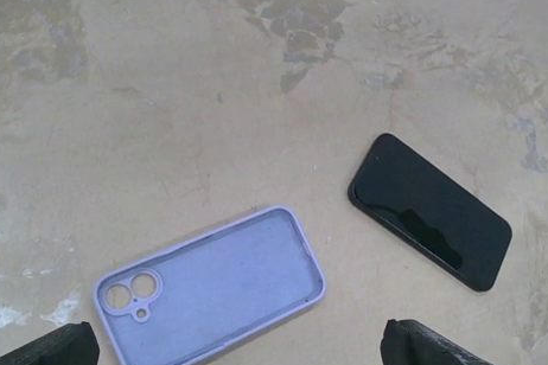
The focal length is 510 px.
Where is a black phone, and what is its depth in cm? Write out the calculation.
Pixel: (402, 192)
Edge pixels: (363, 162), (500, 262)
Apparent size = √((500 − 363)² + (262 − 162)²) = 170 px
Real size ≈ 14.4 cm
Depth = focal length × real size / apparent size = 510 × 14.4 / 170 = 43.2 cm
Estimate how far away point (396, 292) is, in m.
0.40
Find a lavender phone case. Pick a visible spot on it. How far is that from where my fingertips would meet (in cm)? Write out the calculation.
Where the fingertips would meet: at (241, 331), depth ≈ 14.8 cm
Lavender phone case: at (237, 279), depth ≈ 35.7 cm
Forward = object depth − fingertip depth = 35.7 − 14.8 = 20.9 cm
Right of the fingertips ≈ -1.4 cm
Down from the fingertips ≈ -0.2 cm
Straight-line distance = √(forward² + right² + down²) = √(20.9² + (-1.4)² + (-0.2)²) = 20.9 cm
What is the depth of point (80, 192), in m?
0.34
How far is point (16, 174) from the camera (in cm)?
32.9
